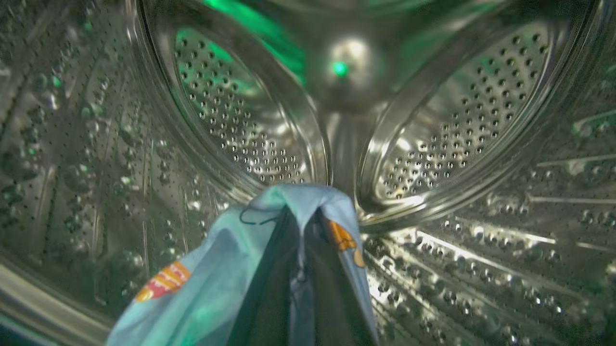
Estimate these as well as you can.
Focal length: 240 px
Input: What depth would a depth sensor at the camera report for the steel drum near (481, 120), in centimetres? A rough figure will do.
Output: 30cm.
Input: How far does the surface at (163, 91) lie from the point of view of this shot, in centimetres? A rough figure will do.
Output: 31cm.
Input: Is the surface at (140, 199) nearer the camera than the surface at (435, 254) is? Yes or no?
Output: Yes.
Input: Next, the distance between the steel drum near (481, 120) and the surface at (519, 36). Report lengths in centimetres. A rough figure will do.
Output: 10cm.
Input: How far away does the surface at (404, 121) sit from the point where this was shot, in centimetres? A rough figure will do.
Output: 30cm.
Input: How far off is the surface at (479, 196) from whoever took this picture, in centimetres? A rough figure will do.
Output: 33cm.
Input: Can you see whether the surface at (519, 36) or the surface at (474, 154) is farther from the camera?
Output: The surface at (474, 154).
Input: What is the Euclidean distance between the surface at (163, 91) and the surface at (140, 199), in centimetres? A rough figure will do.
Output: 15cm.
